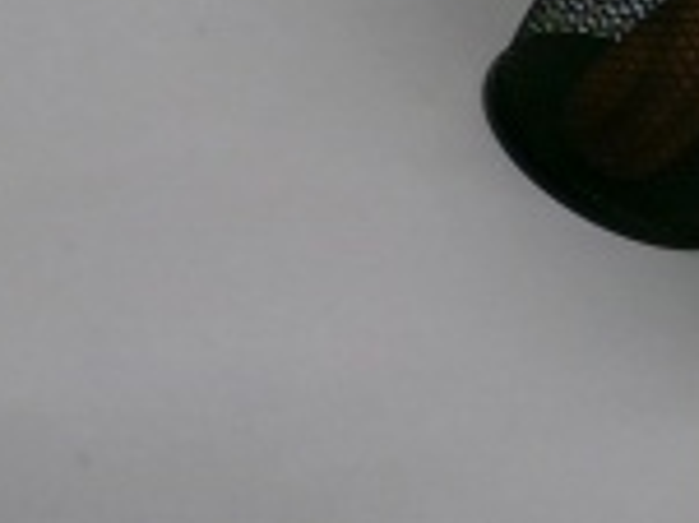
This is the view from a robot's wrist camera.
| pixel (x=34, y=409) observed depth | 0.178m |
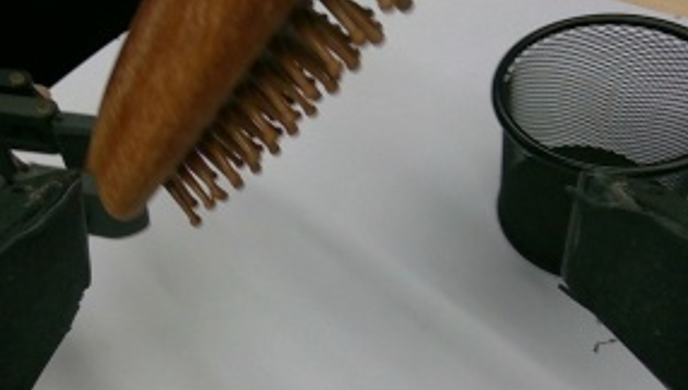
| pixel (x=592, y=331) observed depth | 0.268m |
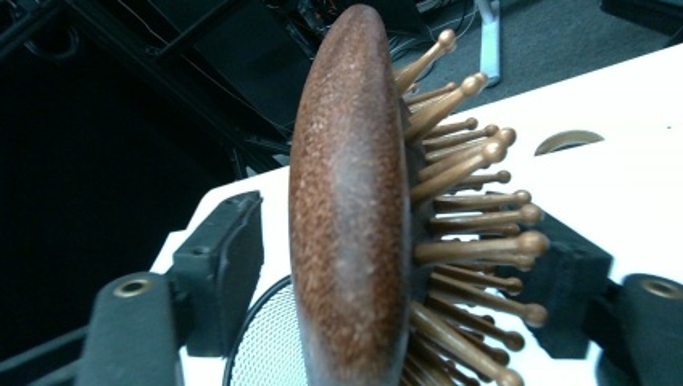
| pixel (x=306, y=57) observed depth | 1.462m |
